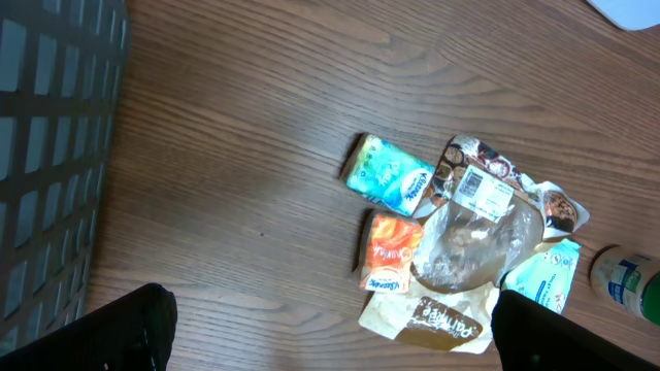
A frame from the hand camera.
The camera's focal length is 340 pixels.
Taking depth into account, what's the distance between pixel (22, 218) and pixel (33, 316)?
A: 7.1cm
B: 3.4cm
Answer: A
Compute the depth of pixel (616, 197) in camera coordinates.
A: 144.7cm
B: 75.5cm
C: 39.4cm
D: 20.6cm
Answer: C
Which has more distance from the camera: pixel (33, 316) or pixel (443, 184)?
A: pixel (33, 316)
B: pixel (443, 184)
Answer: B
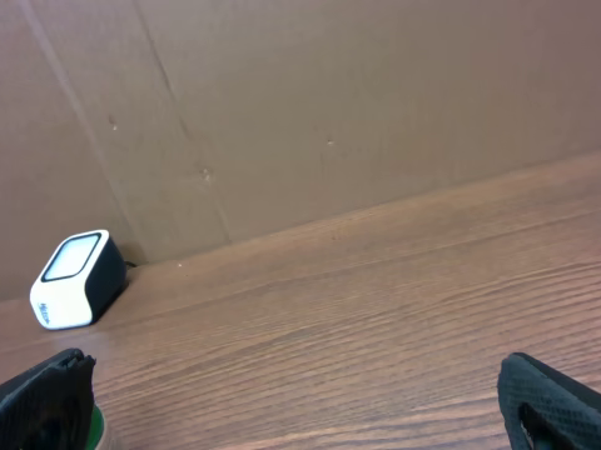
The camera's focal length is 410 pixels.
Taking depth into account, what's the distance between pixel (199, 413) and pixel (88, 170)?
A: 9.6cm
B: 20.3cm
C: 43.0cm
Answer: C
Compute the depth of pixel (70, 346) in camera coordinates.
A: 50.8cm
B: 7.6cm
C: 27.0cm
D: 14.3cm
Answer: A
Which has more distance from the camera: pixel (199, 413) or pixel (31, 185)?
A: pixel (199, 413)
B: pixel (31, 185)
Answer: B
